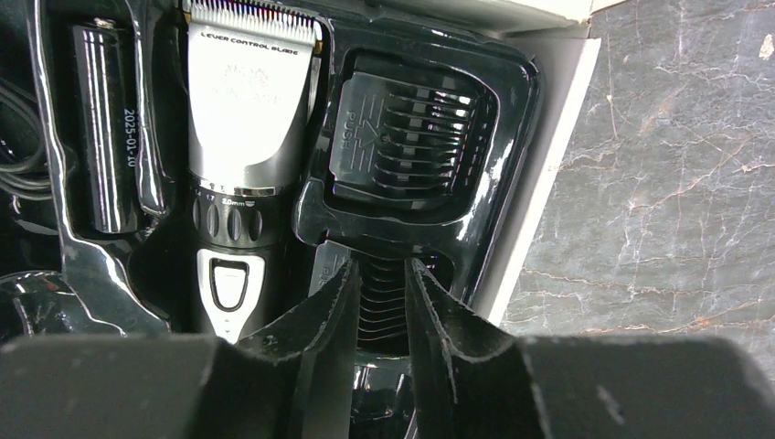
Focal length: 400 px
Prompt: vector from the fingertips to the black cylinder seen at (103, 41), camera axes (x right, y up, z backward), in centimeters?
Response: (-7.8, 6.7, 4.0)

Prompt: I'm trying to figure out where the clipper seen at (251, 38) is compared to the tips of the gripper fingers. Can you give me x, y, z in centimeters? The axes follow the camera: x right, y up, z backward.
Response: (-4.1, 7.4, 2.7)

